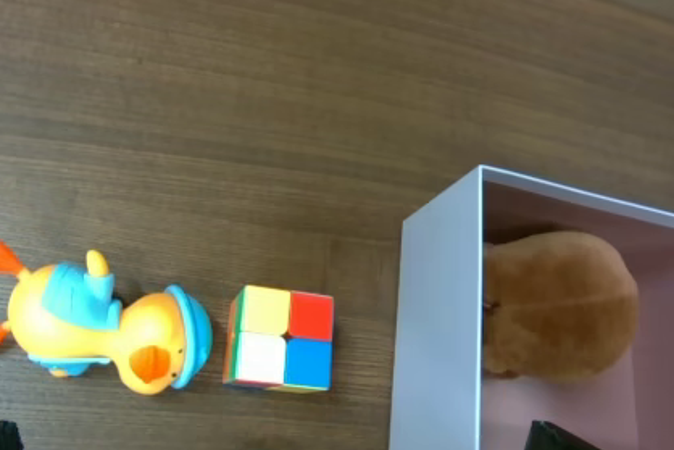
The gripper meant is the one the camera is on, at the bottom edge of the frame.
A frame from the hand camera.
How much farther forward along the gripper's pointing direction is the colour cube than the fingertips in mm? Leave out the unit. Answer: 161
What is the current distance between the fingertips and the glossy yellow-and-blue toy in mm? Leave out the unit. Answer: 185
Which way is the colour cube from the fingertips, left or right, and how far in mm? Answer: right: 3
